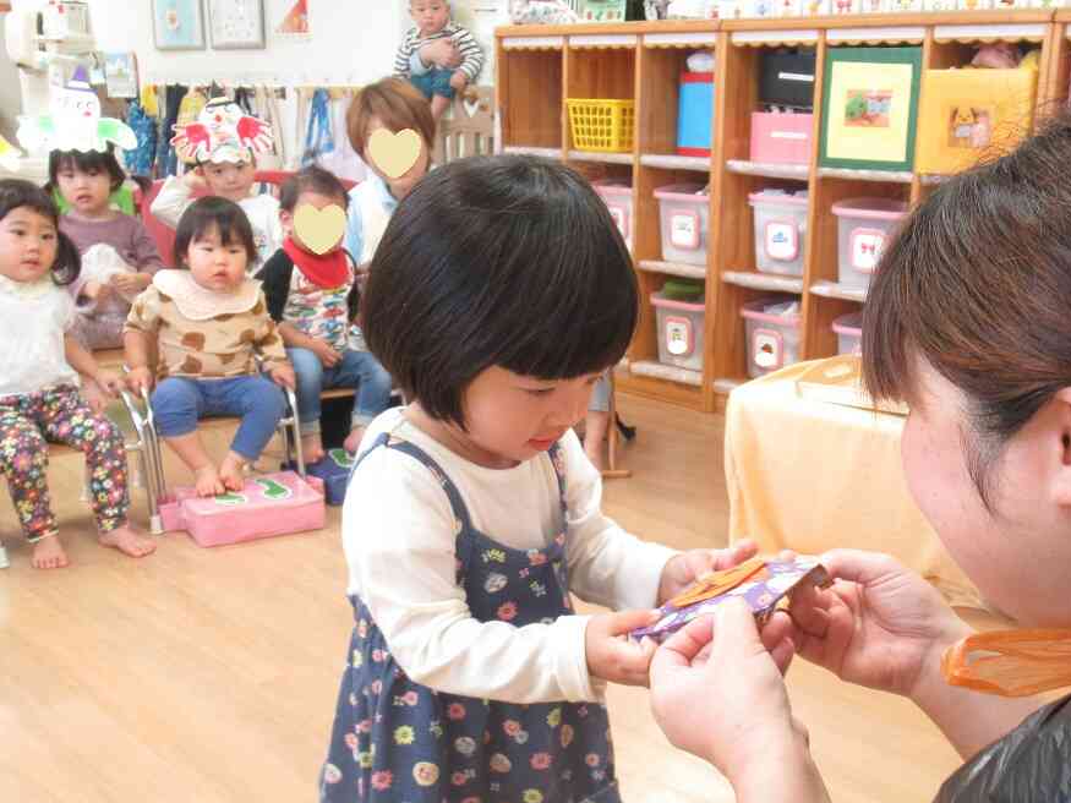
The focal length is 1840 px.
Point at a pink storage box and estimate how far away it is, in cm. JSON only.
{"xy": [247, 509], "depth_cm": 350.6}
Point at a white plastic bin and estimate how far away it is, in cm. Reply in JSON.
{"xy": [864, 236], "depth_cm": 399.6}
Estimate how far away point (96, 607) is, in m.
3.192
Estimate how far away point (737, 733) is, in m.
1.813
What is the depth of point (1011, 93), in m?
3.573
